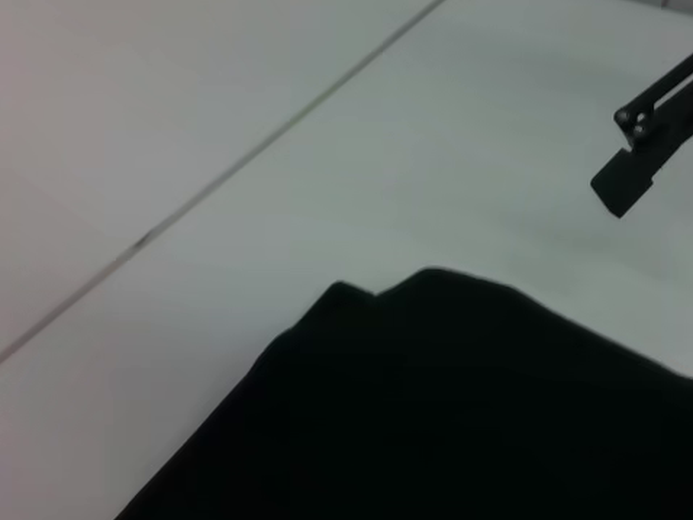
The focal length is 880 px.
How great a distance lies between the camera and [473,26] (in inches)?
26.58

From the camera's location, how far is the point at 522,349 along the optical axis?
38.7cm

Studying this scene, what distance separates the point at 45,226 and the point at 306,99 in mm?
195

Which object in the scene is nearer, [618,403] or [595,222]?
[618,403]

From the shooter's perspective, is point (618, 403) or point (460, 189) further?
point (460, 189)

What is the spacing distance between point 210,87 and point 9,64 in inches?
5.07

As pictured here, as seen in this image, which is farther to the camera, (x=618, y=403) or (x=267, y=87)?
(x=267, y=87)

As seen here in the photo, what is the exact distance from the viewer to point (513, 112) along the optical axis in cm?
57.7

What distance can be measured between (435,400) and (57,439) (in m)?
0.149

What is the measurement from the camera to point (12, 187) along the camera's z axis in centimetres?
47.4

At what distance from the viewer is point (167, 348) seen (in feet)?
1.281

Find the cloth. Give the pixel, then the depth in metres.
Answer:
(471,471), 0.338 metres

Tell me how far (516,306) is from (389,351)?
0.069m

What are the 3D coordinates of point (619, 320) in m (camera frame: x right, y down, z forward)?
(0.132, 0.029, 0.424)

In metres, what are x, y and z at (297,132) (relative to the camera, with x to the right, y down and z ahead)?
(-0.030, -0.078, 0.539)

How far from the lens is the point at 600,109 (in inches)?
23.14

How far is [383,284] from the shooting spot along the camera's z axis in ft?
1.414

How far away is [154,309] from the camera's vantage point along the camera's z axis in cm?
40.9
